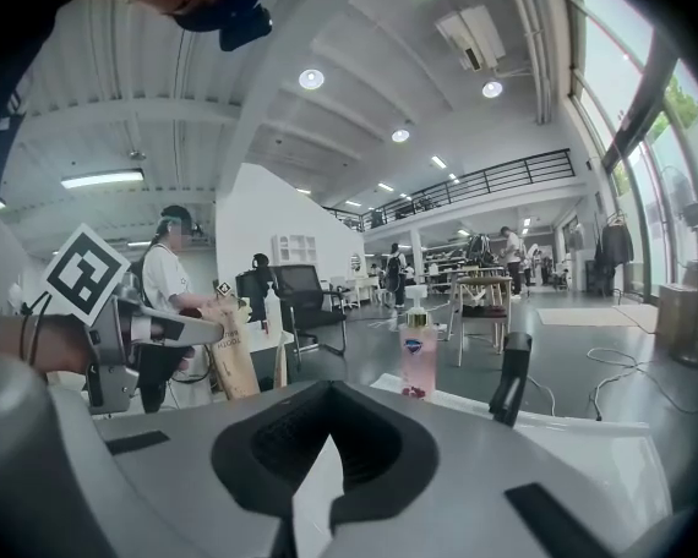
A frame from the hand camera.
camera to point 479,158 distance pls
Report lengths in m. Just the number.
4.32

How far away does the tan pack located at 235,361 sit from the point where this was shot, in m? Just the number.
0.20

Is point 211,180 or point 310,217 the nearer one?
point 211,180

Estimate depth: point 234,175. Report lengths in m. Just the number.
2.08

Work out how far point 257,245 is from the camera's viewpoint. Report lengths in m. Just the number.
3.30

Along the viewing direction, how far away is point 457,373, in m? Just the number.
1.18

